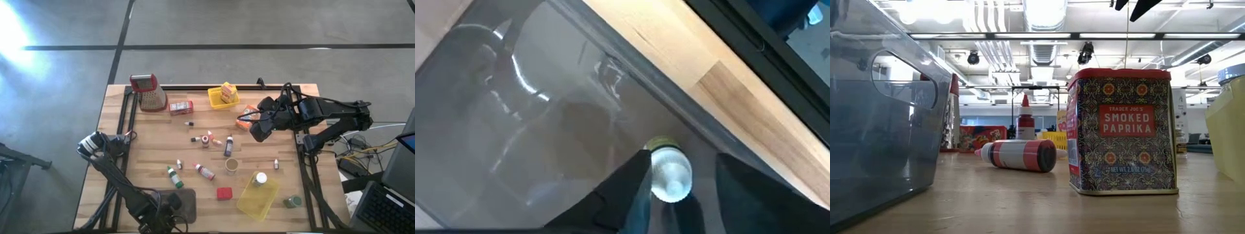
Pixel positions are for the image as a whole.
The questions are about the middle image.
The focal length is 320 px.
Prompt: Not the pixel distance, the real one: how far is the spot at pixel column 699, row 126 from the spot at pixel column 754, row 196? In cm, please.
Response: I get 8.0 cm.

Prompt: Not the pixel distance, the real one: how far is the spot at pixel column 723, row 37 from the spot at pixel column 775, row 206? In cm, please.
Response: I get 9.9 cm.

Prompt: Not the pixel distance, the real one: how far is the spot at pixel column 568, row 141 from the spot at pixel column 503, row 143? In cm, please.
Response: I get 3.2 cm.

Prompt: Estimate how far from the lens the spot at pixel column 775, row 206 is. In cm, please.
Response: Depth: 6.5 cm.

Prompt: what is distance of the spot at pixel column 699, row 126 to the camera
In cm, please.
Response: It's about 15.0 cm away.

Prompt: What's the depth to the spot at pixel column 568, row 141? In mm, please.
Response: Depth: 158 mm.

